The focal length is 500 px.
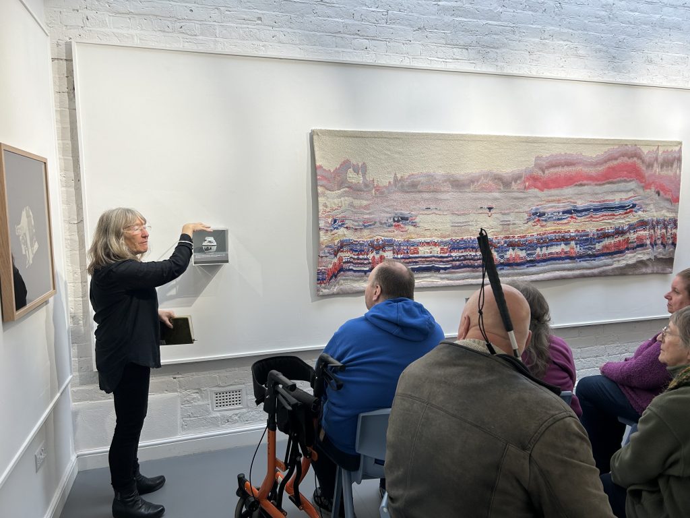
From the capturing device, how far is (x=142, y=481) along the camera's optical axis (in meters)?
2.74

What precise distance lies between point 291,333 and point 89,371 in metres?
1.24

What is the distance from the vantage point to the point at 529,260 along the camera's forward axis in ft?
12.6

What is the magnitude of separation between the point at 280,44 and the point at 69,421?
262 cm

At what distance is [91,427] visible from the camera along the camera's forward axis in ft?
9.87

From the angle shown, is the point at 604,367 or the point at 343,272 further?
the point at 343,272

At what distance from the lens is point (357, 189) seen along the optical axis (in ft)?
11.1

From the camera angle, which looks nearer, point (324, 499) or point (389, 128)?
point (324, 499)

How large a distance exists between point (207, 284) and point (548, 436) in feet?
8.25

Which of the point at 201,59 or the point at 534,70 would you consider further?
the point at 534,70

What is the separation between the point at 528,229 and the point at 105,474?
10.8 ft

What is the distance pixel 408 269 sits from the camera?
2.14 m

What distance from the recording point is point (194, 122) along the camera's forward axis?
121 inches

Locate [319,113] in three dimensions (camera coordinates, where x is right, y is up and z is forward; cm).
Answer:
(-17, 96, 331)

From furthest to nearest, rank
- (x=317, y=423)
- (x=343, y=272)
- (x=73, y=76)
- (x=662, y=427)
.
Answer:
1. (x=343, y=272)
2. (x=73, y=76)
3. (x=317, y=423)
4. (x=662, y=427)

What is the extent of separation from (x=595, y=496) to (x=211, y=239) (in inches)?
100

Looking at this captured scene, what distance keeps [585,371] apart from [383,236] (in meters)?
2.15

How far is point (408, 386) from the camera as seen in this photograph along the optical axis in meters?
1.26

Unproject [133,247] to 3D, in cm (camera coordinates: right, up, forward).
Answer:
(-105, 6, 248)

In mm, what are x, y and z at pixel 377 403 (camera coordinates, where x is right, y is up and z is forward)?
(128, -565, 1953)

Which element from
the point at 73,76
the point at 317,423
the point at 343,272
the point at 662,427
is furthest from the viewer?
the point at 343,272

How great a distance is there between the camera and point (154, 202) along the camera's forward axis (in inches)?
119

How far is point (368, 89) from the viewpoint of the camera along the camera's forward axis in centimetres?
340
